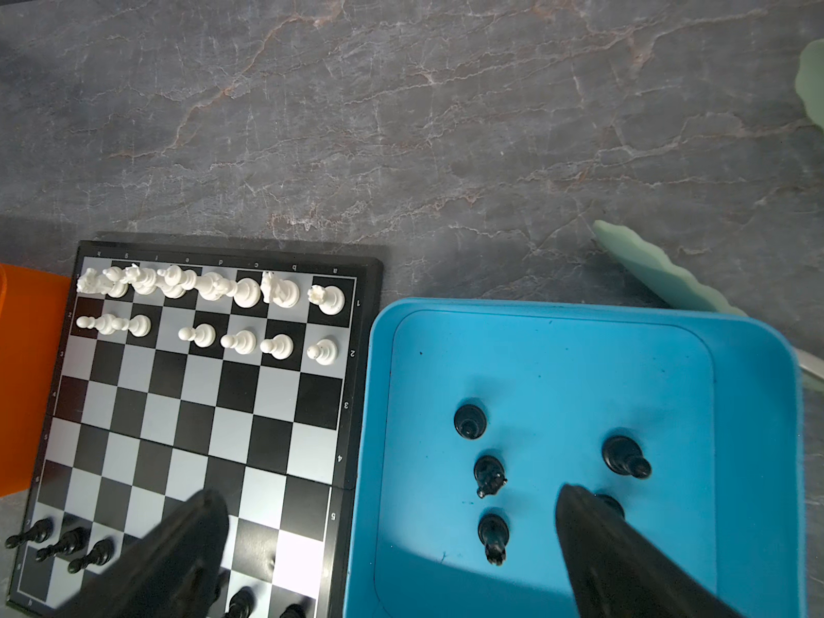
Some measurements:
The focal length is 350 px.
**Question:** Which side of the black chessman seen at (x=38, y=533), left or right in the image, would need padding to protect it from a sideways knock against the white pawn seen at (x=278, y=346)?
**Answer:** right

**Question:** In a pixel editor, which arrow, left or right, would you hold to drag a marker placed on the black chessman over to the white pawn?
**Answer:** right

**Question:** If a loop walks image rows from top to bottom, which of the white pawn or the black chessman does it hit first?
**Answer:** the white pawn

